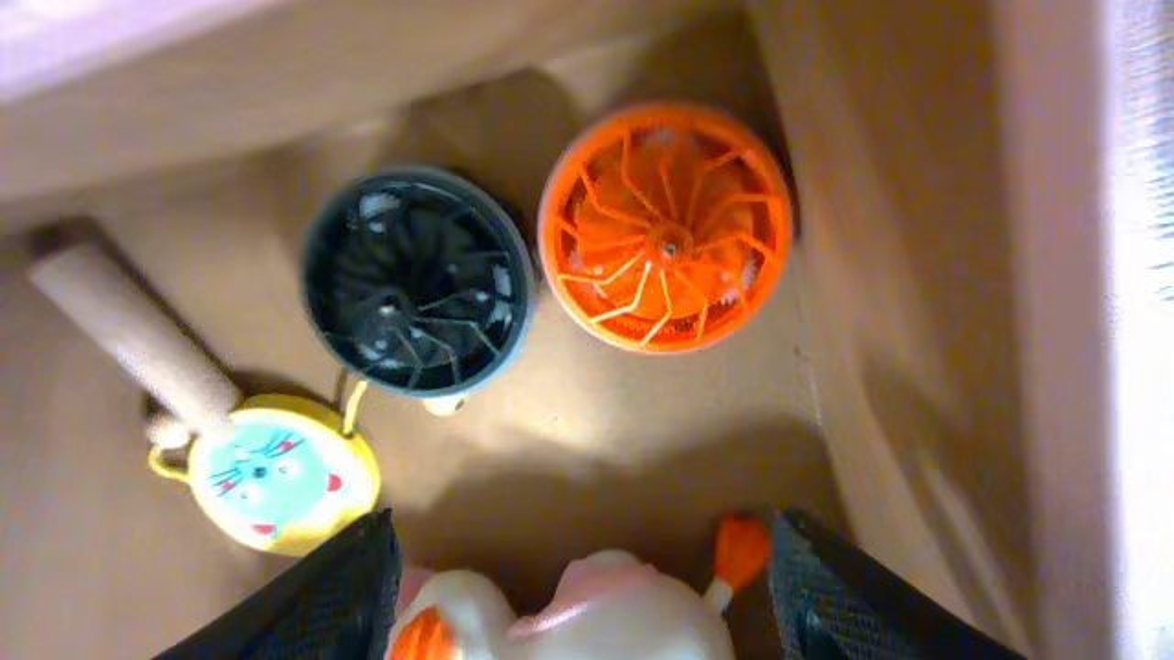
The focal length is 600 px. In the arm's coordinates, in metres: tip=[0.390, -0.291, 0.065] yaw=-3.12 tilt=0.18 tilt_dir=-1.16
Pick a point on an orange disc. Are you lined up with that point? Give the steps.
Orange disc: at (666, 200)
Going straight down, the gripper lands at: (604, 378)
Offset right in the picture ≈ 0.013 m
Offset up in the picture ≈ 0.050 m
Picture right, in the arm's axes = (cos(yaw), sin(yaw)) = (cos(-3.12), sin(-3.12)) = (-1.000, -0.022)
Picture up, in the arm's axes = (-sin(yaw), cos(yaw)) = (0.022, -1.000)
Move = offset right * picture right + offset up * picture up = 0.013 * (-1.000, -0.022) + 0.050 * (0.022, -1.000) = (-0.012, -0.050) m
New position = tip + move = (0.390, -0.291) + (-0.012, -0.050) = (0.378, -0.341) m
Distance to move = sqrt((-0.012)^2 + (-0.050)^2) = 0.051 m
Lined up (within 0.02 m)? 0.051 >= 0.02, so no
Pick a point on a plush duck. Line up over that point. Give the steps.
Plush duck: at (626, 613)
Going straight down, the gripper lands at: (604, 378)
Offset right in the picture ≈ 0.008 m
Offset up in the picture ≈ -0.054 m
Picture right, in the arm's axes = (cos(yaw), sin(yaw)) = (cos(-3.12), sin(-3.12)) = (-1.000, -0.022)
Picture up, in the arm's axes = (-sin(yaw), cos(yaw)) = (0.022, -1.000)
Move = offset right * picture right + offset up * picture up = 0.008 * (-1.000, -0.022) + (-0.054) * (0.022, -1.000) = (-0.009, 0.054) m
New position = tip + move = (0.390, -0.291) + (-0.009, 0.054) = (0.381, -0.237) m
Distance to move = sqrt((-0.009)^2 + 0.054^2) = 0.055 m
Lined up before the move (within 0.02 m)? 0.055 >= 0.02, so no
